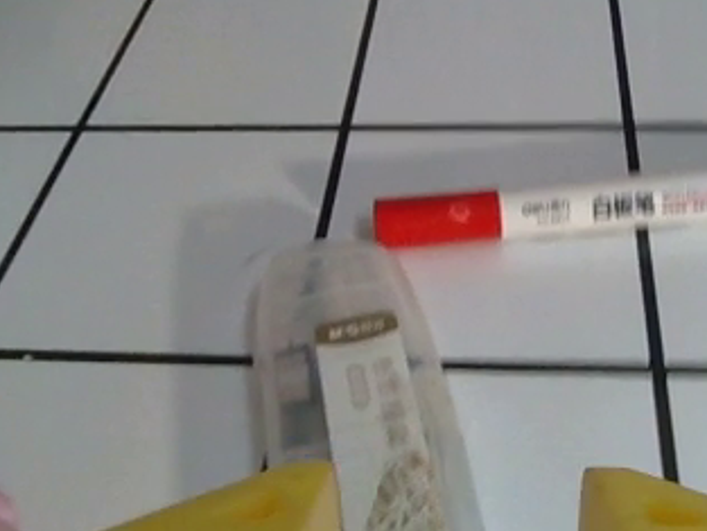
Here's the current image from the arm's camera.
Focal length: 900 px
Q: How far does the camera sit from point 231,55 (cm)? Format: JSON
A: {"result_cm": 35.8}
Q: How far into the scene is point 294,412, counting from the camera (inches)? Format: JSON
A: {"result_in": 9.0}
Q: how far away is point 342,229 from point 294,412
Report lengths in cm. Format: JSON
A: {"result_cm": 7.7}
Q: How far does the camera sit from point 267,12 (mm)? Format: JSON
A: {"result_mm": 376}
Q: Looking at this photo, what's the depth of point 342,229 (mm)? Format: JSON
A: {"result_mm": 287}
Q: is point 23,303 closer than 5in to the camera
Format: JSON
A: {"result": false}
